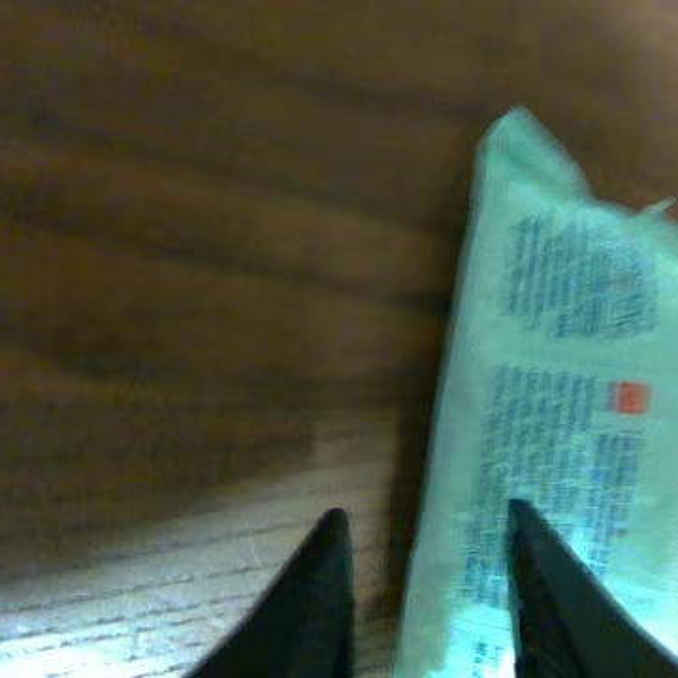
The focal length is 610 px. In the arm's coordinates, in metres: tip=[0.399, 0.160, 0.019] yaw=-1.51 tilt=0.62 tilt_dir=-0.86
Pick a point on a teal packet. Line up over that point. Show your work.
Teal packet: pixel (605, 332)
Going straight down, the gripper lands at: (344, 507)
Gap right in the image ~ 0.036 m
Gap up in the image ~ 0.035 m
Image right, in the arm's axes = (cos(yaw), sin(yaw)) = (cos(-1.51), sin(-1.51)) = (0.061, -0.998)
Image up, in the arm's axes = (-sin(yaw), cos(yaw)) = (0.998, 0.061)
Move = gap right * image right + gap up * image up = 0.036 * (0.061, -0.998) + 0.035 * (0.998, 0.061) = (0.037, -0.034) m
Goal = tip + move = (0.399, 0.160) + (0.037, -0.034) = (0.436, 0.126) m
Length of the move = sqrt(0.037**2 + (-0.034)**2) = 0.050 m
Lined up before moving (within 0.02 m)? 0.050 >= 0.02, so no
